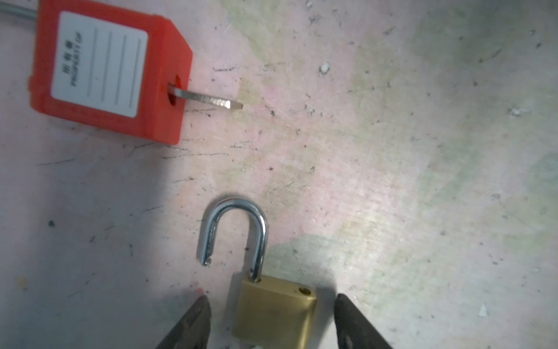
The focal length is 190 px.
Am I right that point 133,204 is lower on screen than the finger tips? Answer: No.
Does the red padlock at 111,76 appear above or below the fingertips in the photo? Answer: Above.
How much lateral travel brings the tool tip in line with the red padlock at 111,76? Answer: Left by 2.1 in.
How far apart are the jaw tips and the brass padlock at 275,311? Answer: 0.3 in.
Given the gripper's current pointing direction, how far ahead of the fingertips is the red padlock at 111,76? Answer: 0.7 in.
